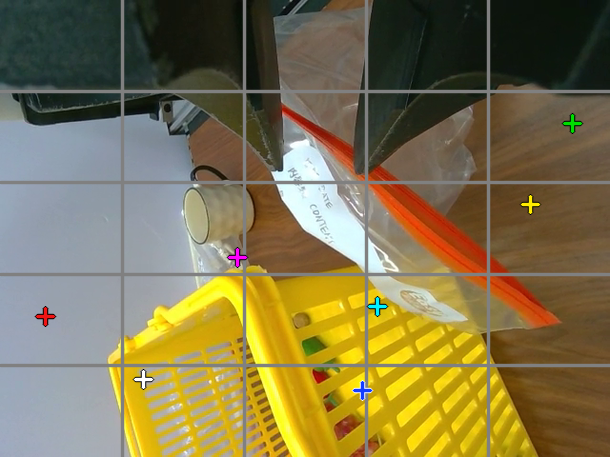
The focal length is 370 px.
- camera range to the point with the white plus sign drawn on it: 52 centimetres.
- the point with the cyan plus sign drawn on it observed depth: 26 centimetres.
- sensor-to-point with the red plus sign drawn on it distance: 61 centimetres.
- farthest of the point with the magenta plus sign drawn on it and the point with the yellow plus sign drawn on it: The point with the magenta plus sign drawn on it.
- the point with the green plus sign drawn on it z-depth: 26 centimetres.
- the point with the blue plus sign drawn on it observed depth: 22 centimetres.
